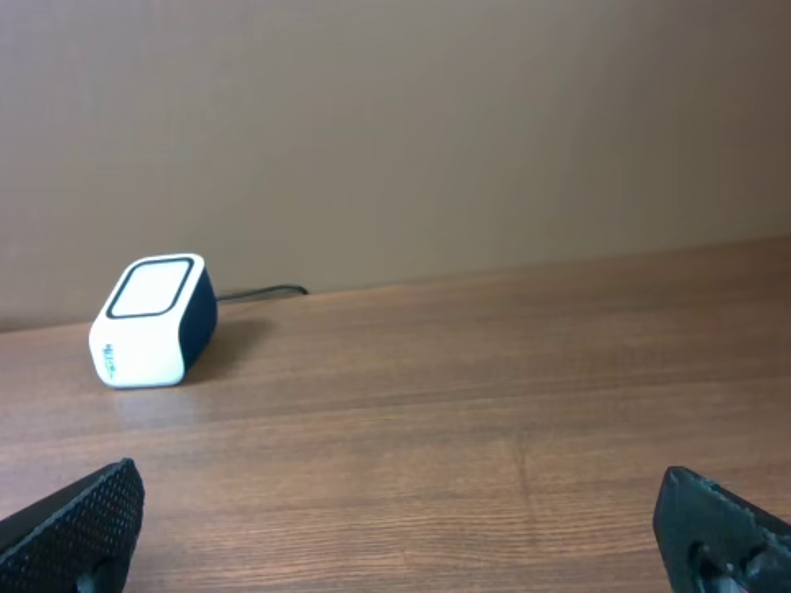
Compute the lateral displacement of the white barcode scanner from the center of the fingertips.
221 millimetres to the left
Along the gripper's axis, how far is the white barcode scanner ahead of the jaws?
Approx. 355 millimetres
